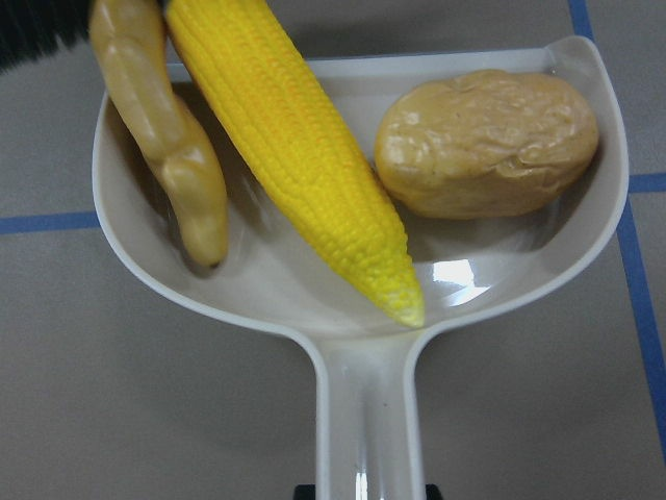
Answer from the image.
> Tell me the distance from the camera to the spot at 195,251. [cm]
approx. 21.7cm
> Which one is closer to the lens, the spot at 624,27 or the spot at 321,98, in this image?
the spot at 321,98
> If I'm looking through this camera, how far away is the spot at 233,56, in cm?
approx. 20.2cm
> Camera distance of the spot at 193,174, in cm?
approx. 19.9cm
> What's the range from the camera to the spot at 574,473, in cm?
approx. 22.9cm
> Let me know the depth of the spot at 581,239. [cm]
approx. 20.1cm
